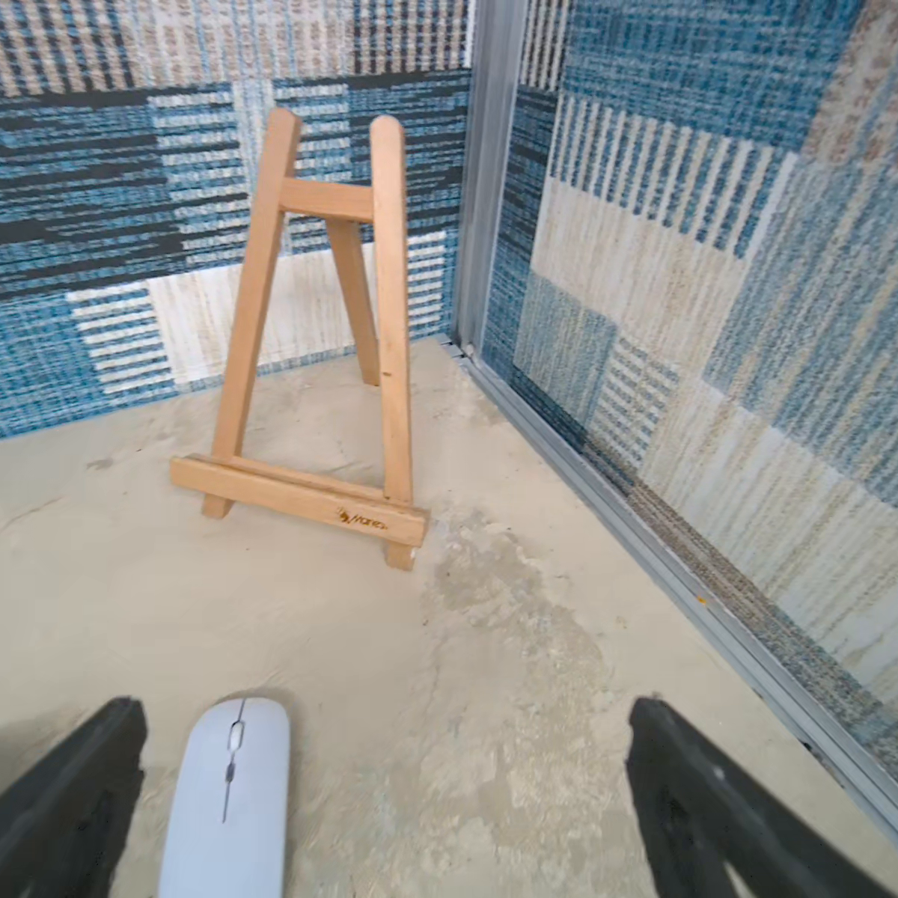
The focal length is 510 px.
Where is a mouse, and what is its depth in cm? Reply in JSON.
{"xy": [232, 787], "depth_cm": 25.5}
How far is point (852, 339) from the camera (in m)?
0.29
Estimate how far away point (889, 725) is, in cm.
32.0
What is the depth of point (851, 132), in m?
0.27
